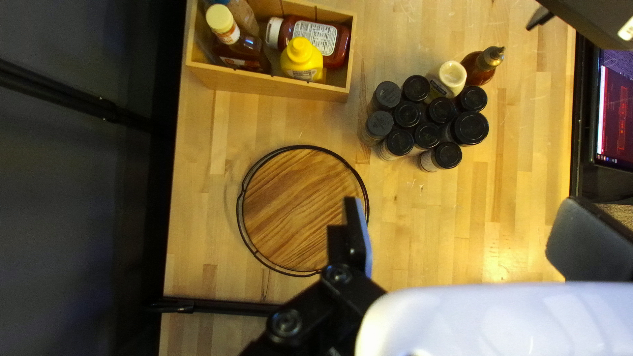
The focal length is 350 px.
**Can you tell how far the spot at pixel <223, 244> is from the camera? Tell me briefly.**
About 67.3 cm from the camera.

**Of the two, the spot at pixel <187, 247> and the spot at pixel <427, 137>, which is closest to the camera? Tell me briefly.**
The spot at pixel <427, 137> is in front.

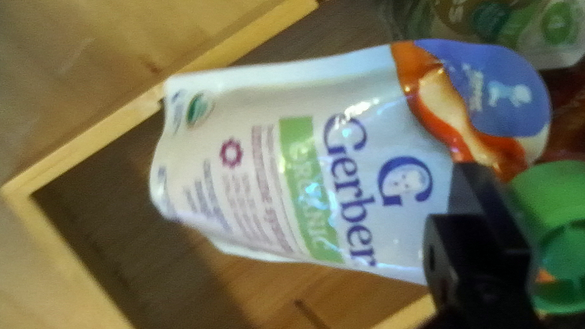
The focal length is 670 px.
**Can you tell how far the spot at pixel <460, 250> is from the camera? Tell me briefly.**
About 13.9 cm from the camera.

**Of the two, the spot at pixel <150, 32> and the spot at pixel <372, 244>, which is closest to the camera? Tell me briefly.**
The spot at pixel <372, 244> is in front.

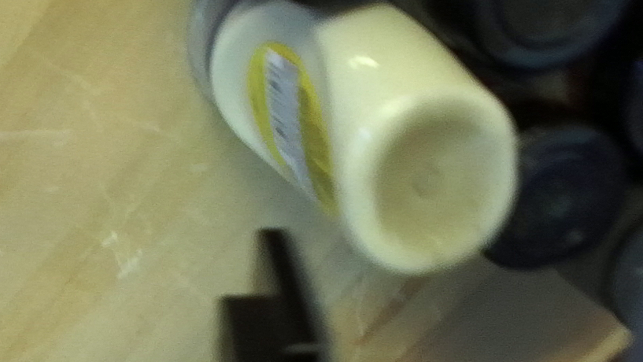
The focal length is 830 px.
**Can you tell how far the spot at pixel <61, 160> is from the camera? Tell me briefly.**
About 29.4 cm from the camera.

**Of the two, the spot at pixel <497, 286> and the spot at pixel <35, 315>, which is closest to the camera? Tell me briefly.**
The spot at pixel <35, 315> is in front.

